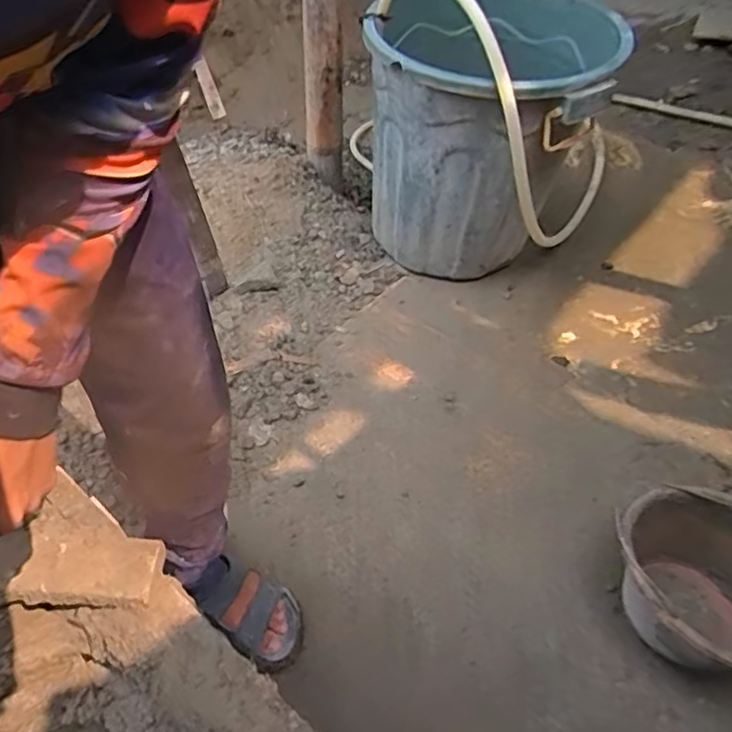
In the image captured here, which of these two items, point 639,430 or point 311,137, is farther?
point 311,137

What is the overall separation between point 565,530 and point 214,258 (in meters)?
0.795

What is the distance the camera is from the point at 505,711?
93.8 cm

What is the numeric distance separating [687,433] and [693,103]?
1360 millimetres

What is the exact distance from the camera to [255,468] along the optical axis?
1.127 meters

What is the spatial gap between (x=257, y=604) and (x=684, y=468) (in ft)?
2.586

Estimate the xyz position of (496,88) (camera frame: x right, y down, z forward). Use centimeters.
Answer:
(20.5, -45.6, 105.9)

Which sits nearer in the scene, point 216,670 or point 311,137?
point 216,670

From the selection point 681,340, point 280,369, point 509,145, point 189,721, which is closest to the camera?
point 189,721

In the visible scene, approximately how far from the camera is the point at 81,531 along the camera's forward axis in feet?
2.108

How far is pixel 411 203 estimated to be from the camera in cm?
133.2

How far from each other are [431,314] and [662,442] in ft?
1.644

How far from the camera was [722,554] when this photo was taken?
103.7 centimetres

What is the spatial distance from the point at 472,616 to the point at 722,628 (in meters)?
0.356

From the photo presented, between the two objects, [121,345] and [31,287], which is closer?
[31,287]

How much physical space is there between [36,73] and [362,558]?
0.926 metres

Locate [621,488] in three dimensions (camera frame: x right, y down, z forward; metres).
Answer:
(0.425, 0.209, 1.153)

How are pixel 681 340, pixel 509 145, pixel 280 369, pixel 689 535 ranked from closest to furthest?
1. pixel 689 535
2. pixel 509 145
3. pixel 280 369
4. pixel 681 340

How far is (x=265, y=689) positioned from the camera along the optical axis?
582mm

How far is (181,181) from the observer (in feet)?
1.809

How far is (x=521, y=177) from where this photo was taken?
3.800 ft

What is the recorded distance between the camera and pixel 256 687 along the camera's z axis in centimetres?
58.1

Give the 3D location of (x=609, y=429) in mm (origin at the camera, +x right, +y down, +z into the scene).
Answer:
(439, 117, 1242)
